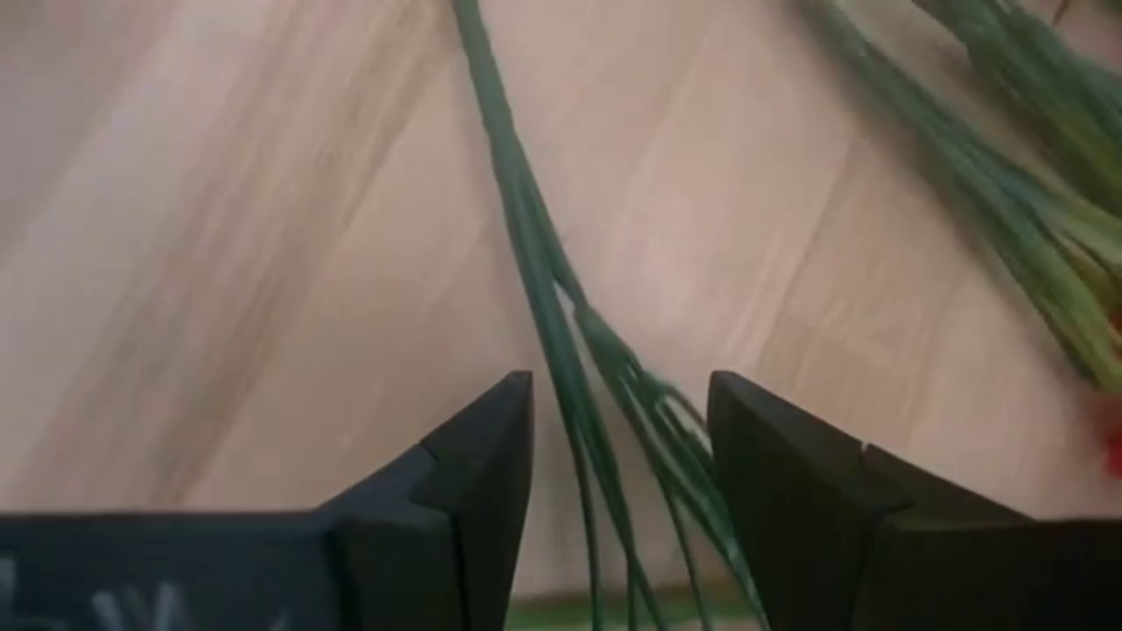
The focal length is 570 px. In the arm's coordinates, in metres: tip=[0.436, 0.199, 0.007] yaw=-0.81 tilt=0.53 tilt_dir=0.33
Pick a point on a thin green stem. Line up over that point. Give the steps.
Thin green stem: pixel (546, 316)
Going straight down, the gripper lands at: (605, 407)
Gap right in the image ≈ -0.013 m
Gap up in the image ≈ 0.018 m
Image right, in the arm's axes = (cos(yaw), sin(yaw)) = (cos(-0.81), sin(-0.81)) = (0.689, -0.724)
Image up, in the arm's axes = (-sin(yaw), cos(yaw)) = (0.724, 0.689)
Move = gap right * image right + gap up * image up = -0.013 * (0.689, -0.724) + 0.018 * (0.724, 0.689) = (0.004, 0.022) m
New position = tip + move = (0.436, 0.199) + (0.004, 0.022) = (0.440, 0.221) m
Distance to move = sqrt(0.004^2 + 0.022^2) = 0.022 m
Lined up before moving (within 0.02 m)? 0.022 >= 0.02, so no
